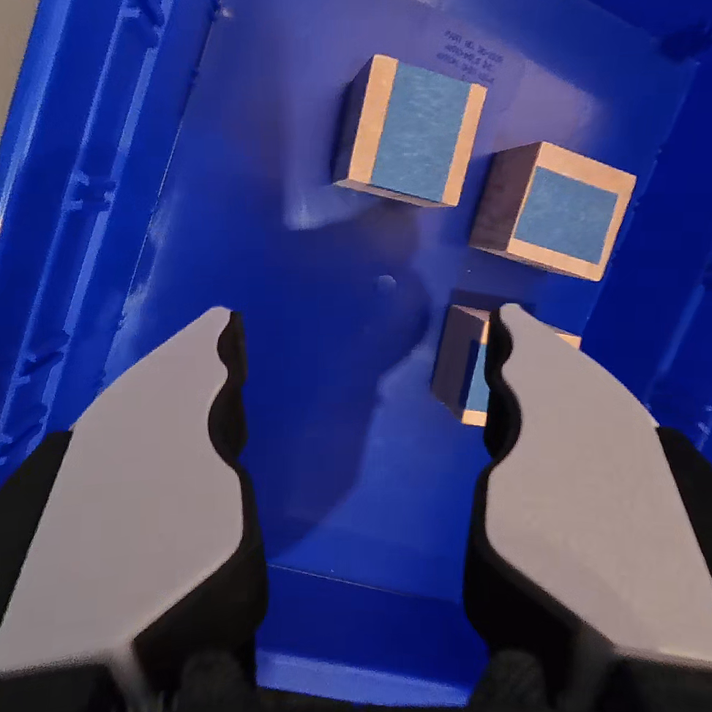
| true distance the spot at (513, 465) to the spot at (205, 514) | 4.3 cm. |
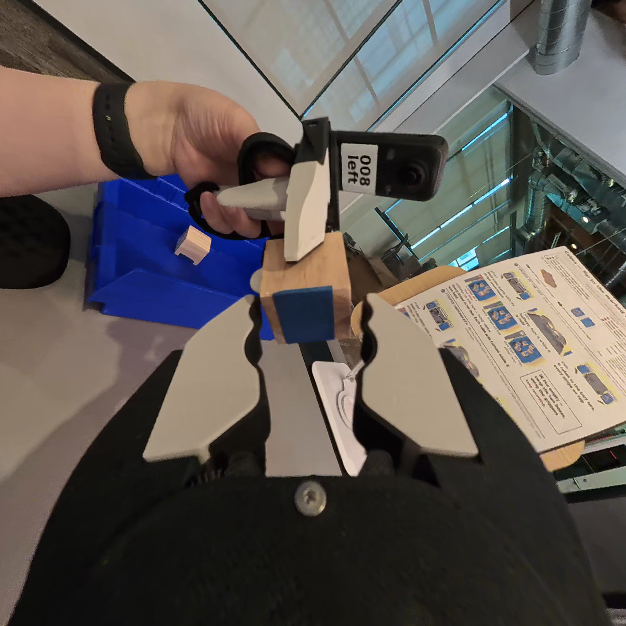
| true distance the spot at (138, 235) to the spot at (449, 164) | 460.0 cm. |
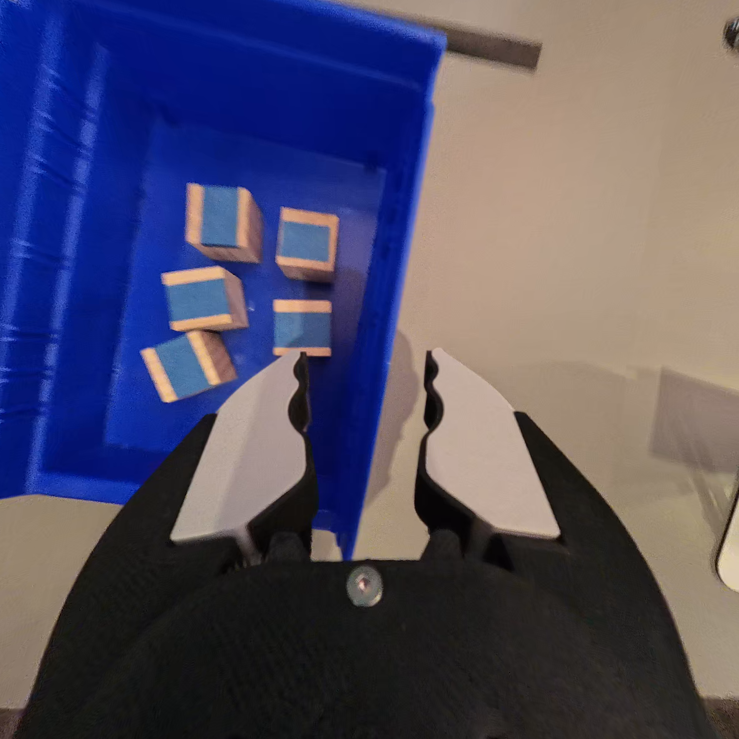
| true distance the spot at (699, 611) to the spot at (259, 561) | 51.4 cm. |
